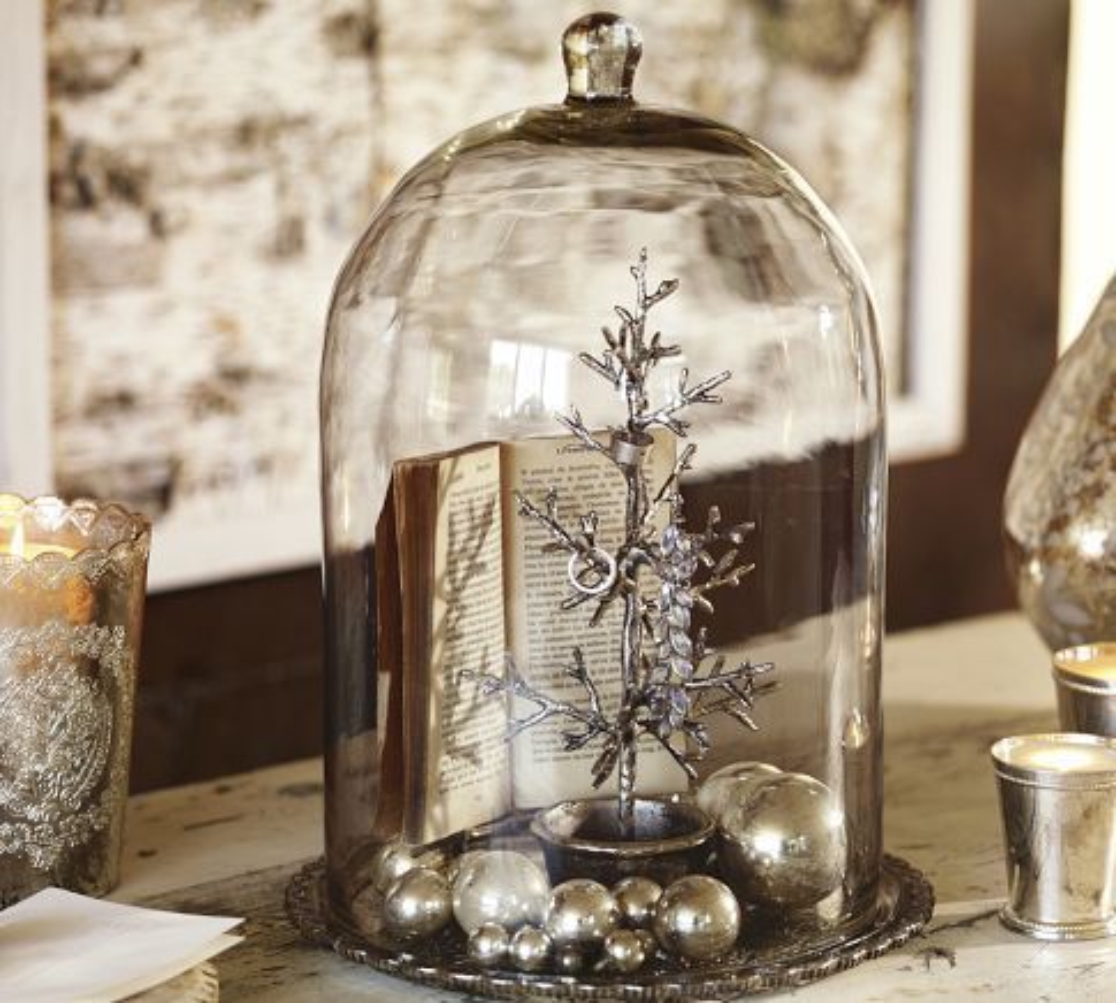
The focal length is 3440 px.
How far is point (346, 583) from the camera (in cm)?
159.6
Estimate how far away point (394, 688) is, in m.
1.544
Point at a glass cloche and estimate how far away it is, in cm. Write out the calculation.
Position in the image: (604, 560)
Opposite edges: (597, 14), (610, 988)
Apparent size = sqrt((610 - 597)**2 + (988 - 14)**2) = 974 px
Actual size ~ 44.5 cm
Distance = focal length * actual size / apparent size = 3440 * 44.5 / 974 = 157.2 cm
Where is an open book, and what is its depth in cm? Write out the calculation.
Position in the image: (482, 624)
Opposite edges: (468, 827), (518, 440)
Apparent size = sqrt((518 - 468)**2 + (827 - 440)**2) = 390 px
Actual size ~ 17.5 cm
Distance = focal length * actual size / apparent size = 3440 * 17.5 / 390 = 154.4 cm
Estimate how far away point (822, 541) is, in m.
1.632
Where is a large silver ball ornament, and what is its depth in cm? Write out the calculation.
Position in the image: (783, 843)
Opposite edges: (760, 905), (806, 776)
Apparent size = sqrt((806 - 760)**2 + (905 - 776)**2) = 137 px
Actual size ~ 6.1 cm
Distance = focal length * actual size / apparent size = 3440 * 6.1 / 137 = 153.2 cm
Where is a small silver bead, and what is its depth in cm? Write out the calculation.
Position in the image: (698, 919)
Opposite edges: (656, 928), (739, 907)
Apparent size = sqrt((739 - 656)**2 + (928 - 907)**2) = 86 px
Actual size ~ 3.7 cm
Distance = focal length * actual size / apparent size = 3440 * 3.7 / 86 = 148.0 cm
